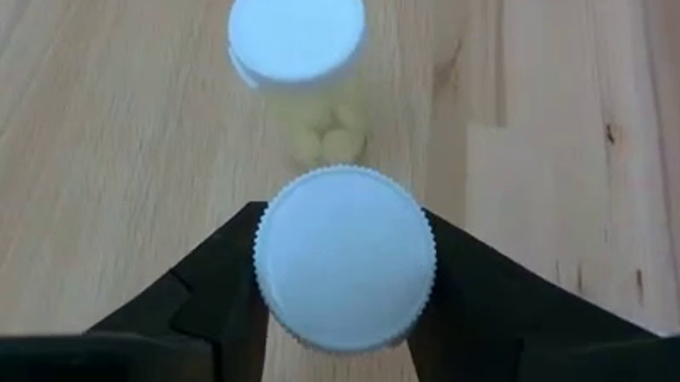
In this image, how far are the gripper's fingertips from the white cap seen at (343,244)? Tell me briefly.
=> The separation between the fingertips and the white cap seen at (343,244) measures 1.3 in.
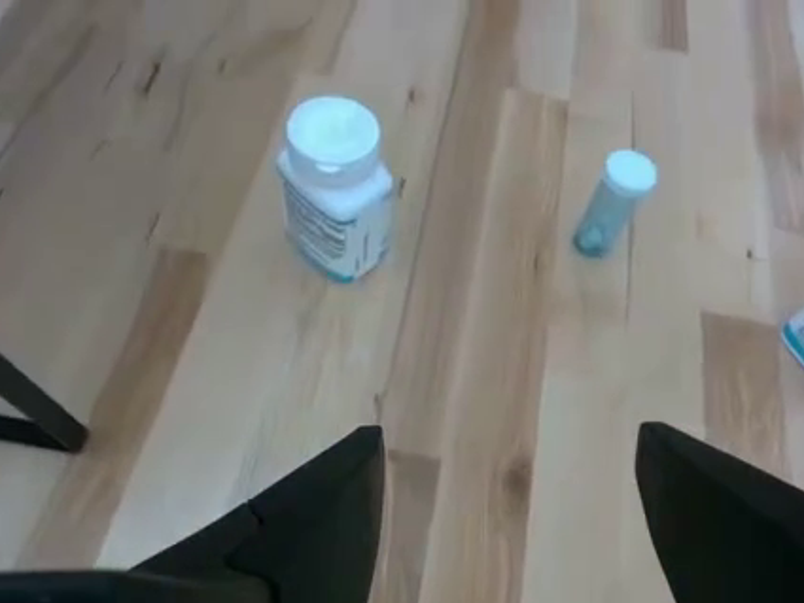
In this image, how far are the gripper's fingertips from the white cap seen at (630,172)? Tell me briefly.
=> The separation between the fingertips and the white cap seen at (630,172) measures 9.2 in.
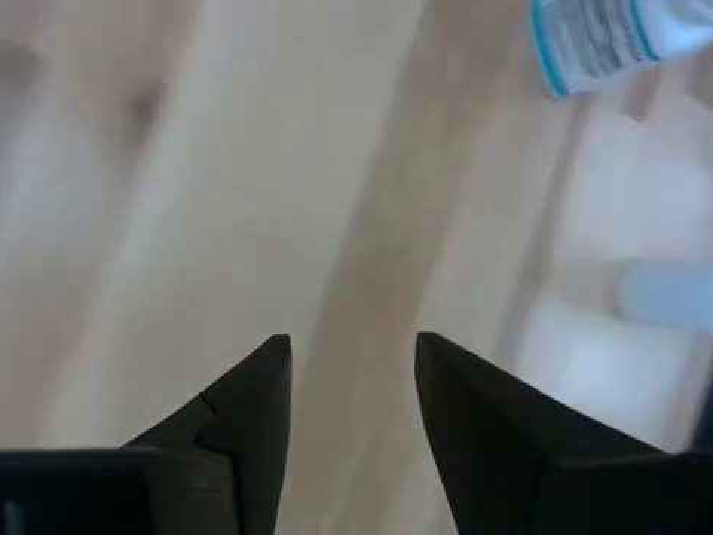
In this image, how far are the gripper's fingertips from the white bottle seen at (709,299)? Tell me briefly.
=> The separation between the fingertips and the white bottle seen at (709,299) measures 7.5 in.
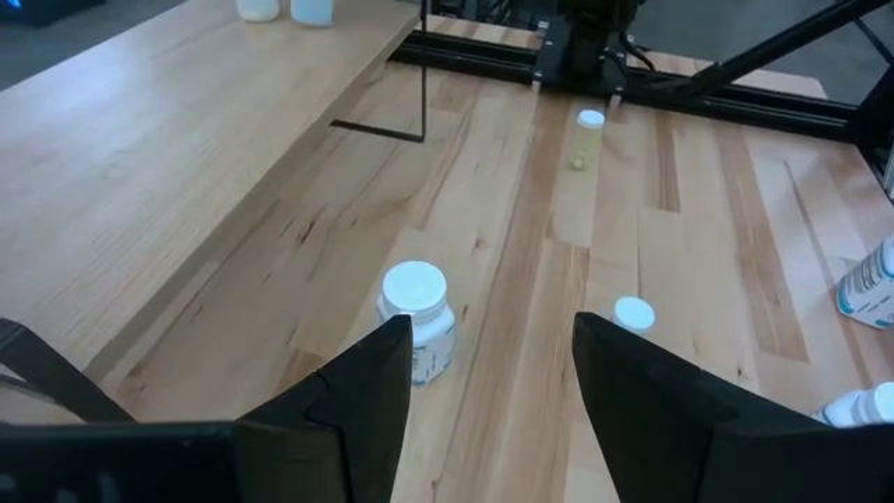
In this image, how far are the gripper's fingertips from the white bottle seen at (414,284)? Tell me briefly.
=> The separation between the fingertips and the white bottle seen at (414,284) measures 6.7 in.
